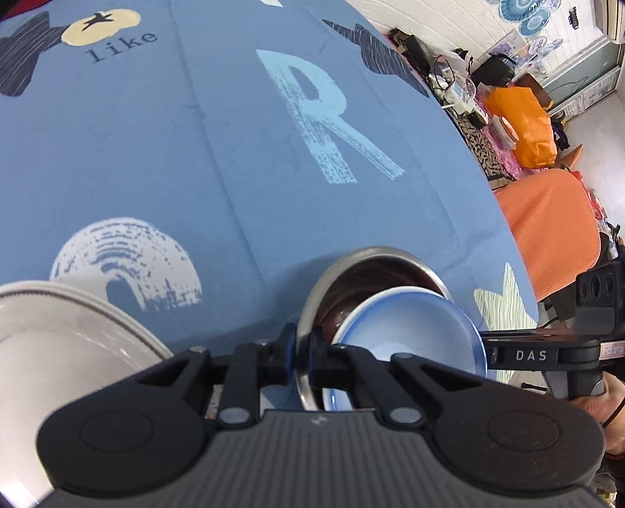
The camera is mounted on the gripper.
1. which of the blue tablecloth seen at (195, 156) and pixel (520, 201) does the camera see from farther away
My answer is pixel (520, 201).
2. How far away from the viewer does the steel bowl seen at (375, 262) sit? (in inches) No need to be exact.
That's 7 inches.
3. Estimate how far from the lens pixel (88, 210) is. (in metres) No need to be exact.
Its depth is about 0.14 metres.
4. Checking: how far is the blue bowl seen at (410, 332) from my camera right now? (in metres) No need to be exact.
Its depth is about 0.17 metres.
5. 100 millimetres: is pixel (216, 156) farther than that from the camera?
yep
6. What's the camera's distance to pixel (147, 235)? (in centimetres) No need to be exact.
That's 16 centimetres.
